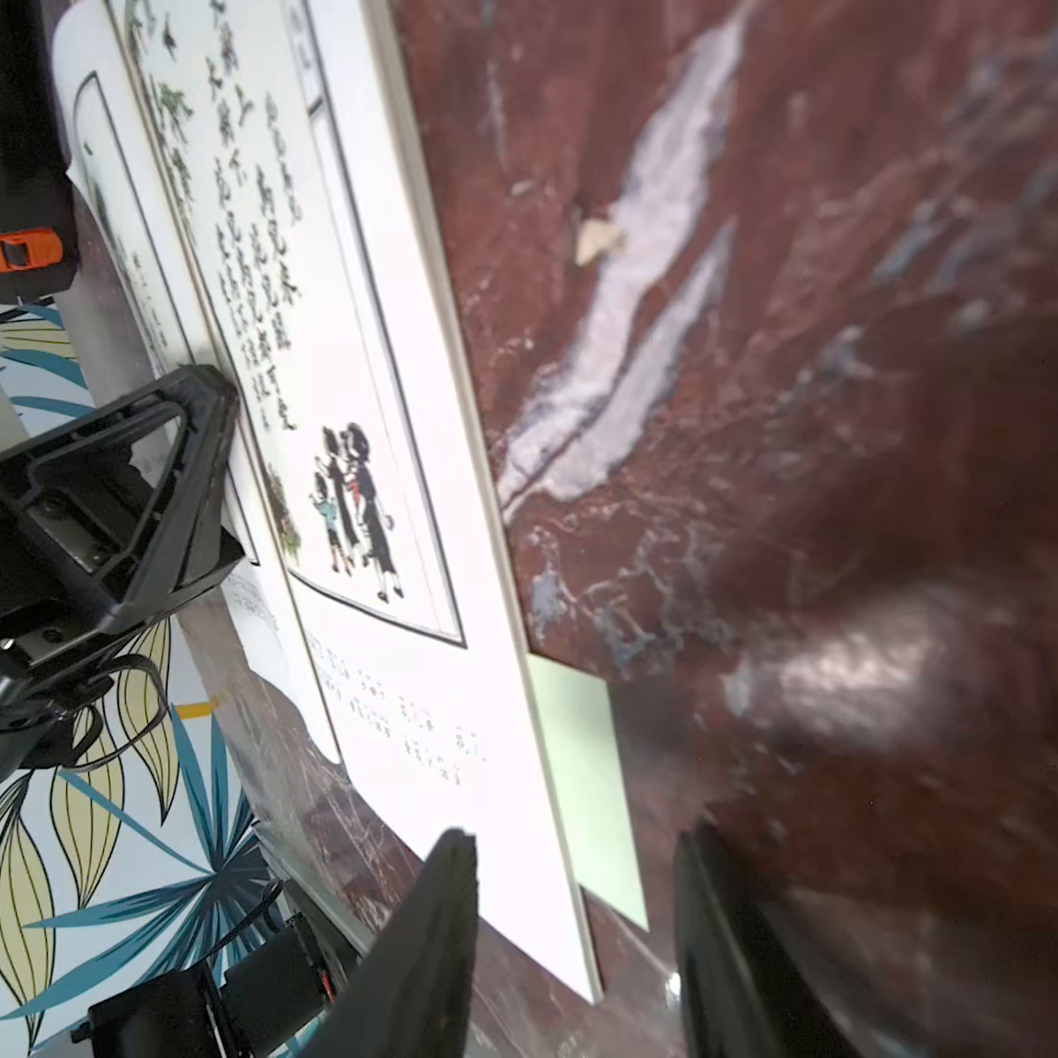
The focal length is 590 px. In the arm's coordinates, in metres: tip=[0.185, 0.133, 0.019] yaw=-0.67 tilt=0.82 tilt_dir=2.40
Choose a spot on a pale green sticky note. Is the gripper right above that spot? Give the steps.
Pale green sticky note: pixel (588, 787)
Going straight down, the gripper lands at: (639, 805)
Gap right in the image ≈ -0.013 m
Gap up in the image ≈ -0.006 m, ignoring height (the point only appears above the landing spot because of the viewpoint)
Image right, in the arm's axes = (cos(yaw), sin(yaw)) = (cos(-0.67), sin(-0.67)) = (0.784, -0.621)
Image up, in the arm's axes = (-sin(yaw), cos(yaw)) = (0.621, 0.784)
Move = gap right * image right + gap up * image up = -0.013 * (0.784, -0.621) + (-0.006) * (0.621, 0.784) = (-0.014, 0.003) m
New position = tip + move = (0.185, 0.133) + (-0.014, 0.003) = (0.171, 0.136) m
Distance to move = sqrt((-0.014)^2 + 0.003^2) = 0.014 m
Lined up (within 0.02 m)? 0.014 < 0.02, so yes
